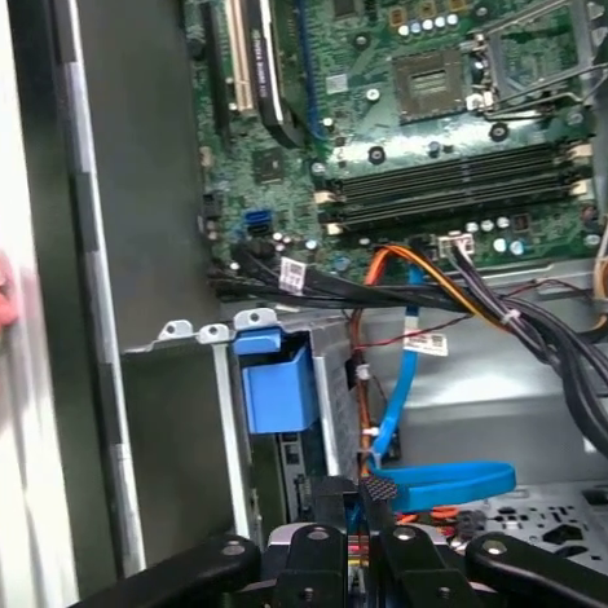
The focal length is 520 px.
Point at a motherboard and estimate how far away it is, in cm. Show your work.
Location: (371, 115)
Opposite edges: (198, 133), (591, 133)
Size in the image = 591 − 198 = 393 px
Actual size ≈ 25.0 cm
Distance from the camera = focal length × actual size ÷ size in the image = 520 × 25.0 ÷ 393 = 33.1 cm
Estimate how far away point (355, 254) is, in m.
0.330
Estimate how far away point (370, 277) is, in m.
0.288
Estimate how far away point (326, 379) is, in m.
0.206
